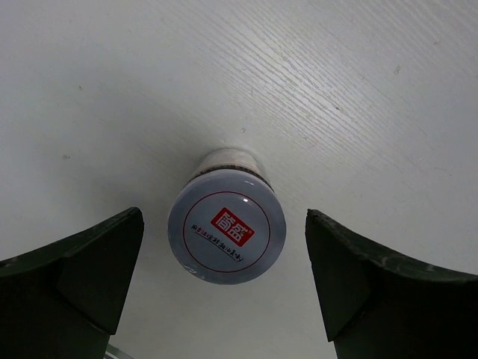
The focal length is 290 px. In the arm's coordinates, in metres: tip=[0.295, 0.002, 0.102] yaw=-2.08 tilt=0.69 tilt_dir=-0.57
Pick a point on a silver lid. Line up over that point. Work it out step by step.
Silver lid: pixel (226, 235)
Going straight down, the gripper lands at: (222, 215)
Gap right in the picture ≈ 0.003 m
Gap up in the picture ≈ -0.009 m
Picture right, in the arm's axes = (cos(yaw), sin(yaw)) = (cos(-2.08), sin(-2.08)) = (-0.487, -0.873)
Picture up, in the arm's axes = (-sin(yaw), cos(yaw)) = (0.873, -0.487)
Move = gap right · picture right + gap up · picture up = 0.003 · (-0.487, -0.873) + (-0.009) · (0.873, -0.487) = (-0.009, 0.002) m
New position = tip + move = (0.295, 0.002) + (-0.009, 0.002) = (0.286, 0.004) m
Length of the move = √((-0.009)² + 0.002²) = 0.009 m
Lined up before moving (within 0.02 m)? 0.009 < 0.02, so yes
